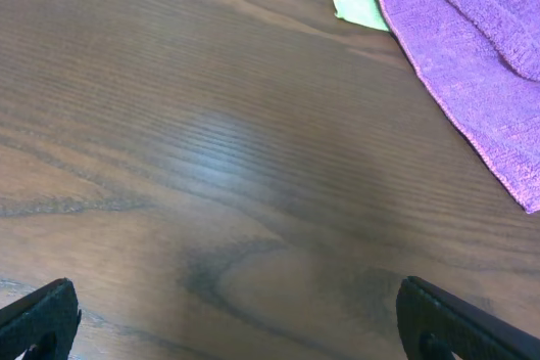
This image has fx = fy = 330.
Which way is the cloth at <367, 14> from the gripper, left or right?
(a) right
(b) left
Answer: a
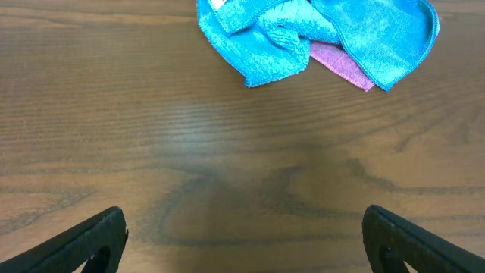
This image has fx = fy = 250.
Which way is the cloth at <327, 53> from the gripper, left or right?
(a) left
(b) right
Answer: b
